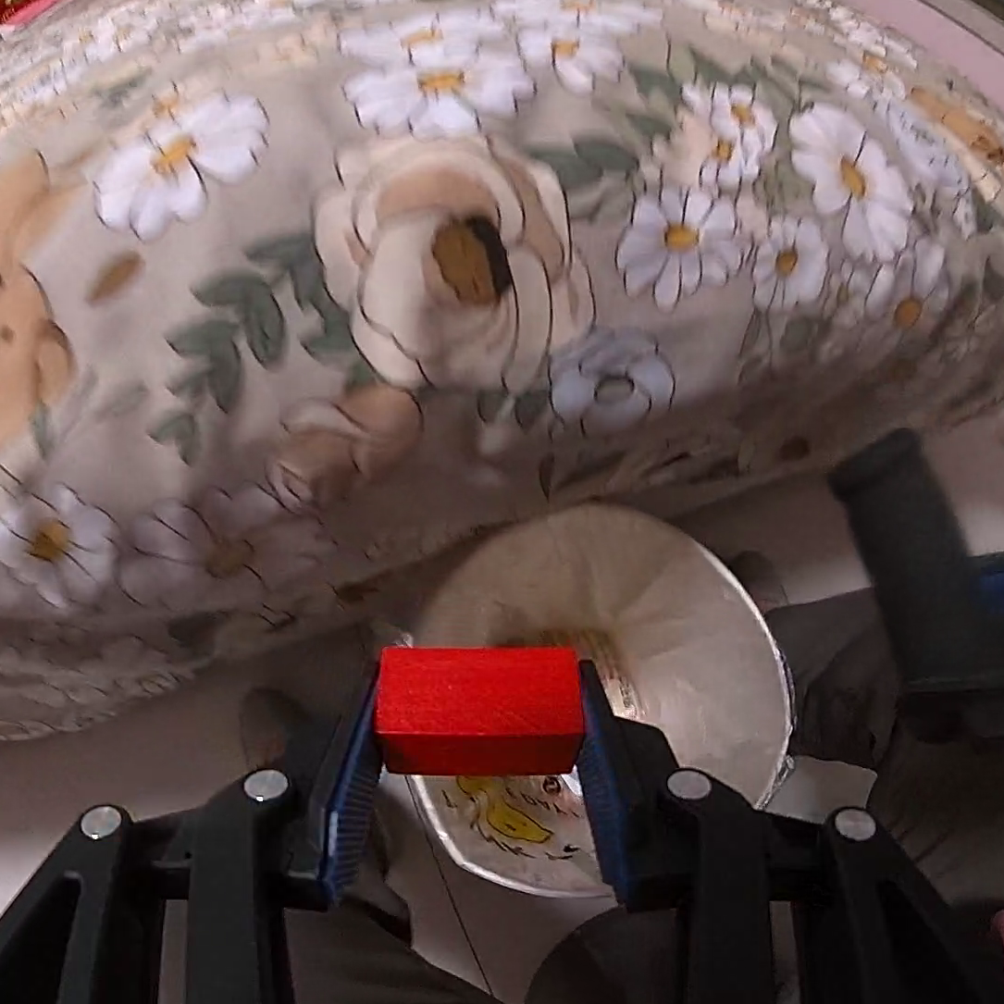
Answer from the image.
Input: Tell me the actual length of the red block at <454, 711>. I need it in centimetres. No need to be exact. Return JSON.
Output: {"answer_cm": 4}
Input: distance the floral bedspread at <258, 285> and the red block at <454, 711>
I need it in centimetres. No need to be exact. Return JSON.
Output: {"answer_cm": 13}
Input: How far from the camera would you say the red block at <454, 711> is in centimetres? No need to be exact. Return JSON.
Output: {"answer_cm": 10}
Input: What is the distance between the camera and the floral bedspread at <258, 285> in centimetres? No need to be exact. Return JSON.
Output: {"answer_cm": 14}
